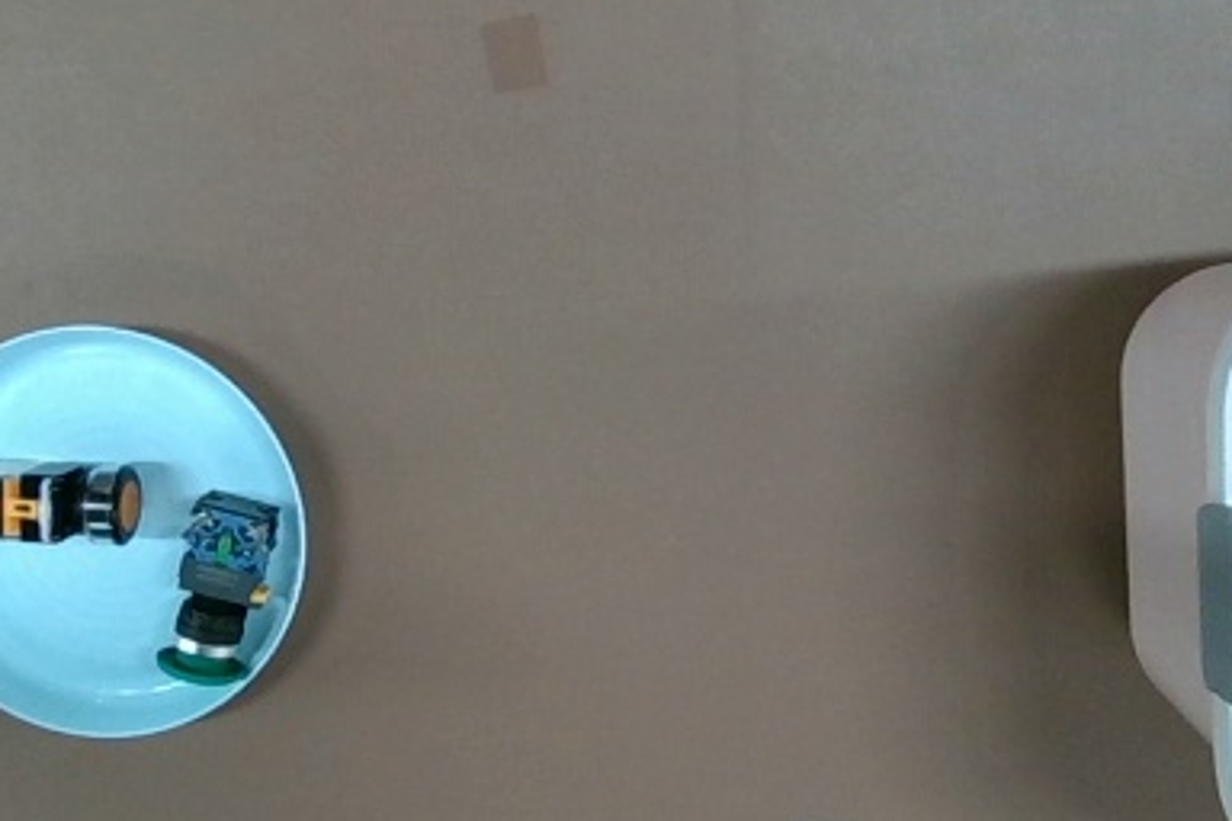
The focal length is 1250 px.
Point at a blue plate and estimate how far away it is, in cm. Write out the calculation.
Position in the image: (56, 630)
Edge pixels: (97, 328), (97, 736)
Apparent span = 736 − 328 = 408 px
True span ≈ 18.3 cm
Depth = focal length × true span ÷ apparent span = 1250 × 18.3 ÷ 408 = 56.1 cm
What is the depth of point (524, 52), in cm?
52.5
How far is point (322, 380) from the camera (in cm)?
54.7
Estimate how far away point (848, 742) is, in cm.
55.7
